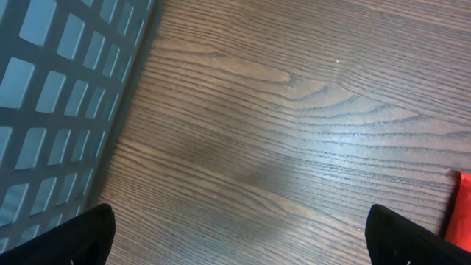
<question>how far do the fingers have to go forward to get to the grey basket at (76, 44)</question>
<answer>Still 89 mm.</answer>
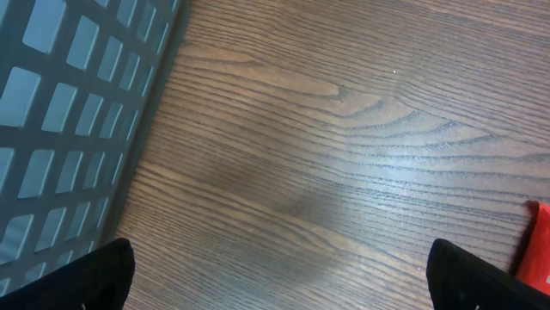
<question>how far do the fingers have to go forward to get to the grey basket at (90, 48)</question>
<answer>Still 90 mm.</answer>
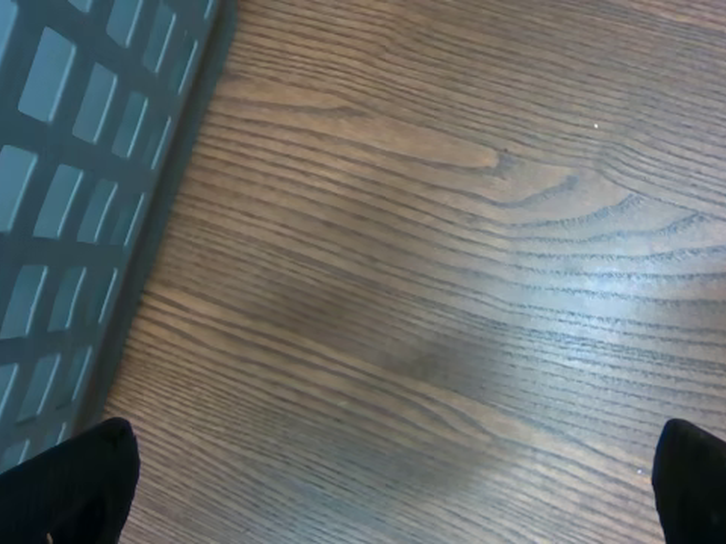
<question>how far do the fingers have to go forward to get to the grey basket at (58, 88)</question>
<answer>Still 90 mm.</answer>
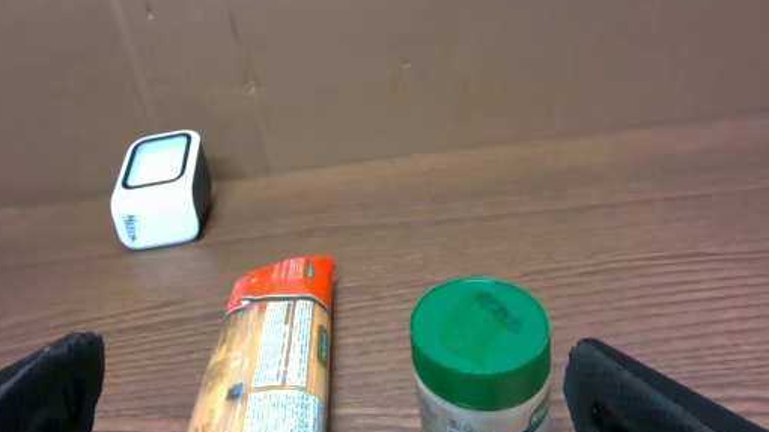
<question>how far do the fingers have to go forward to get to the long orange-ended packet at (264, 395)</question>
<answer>Still 131 mm.</answer>
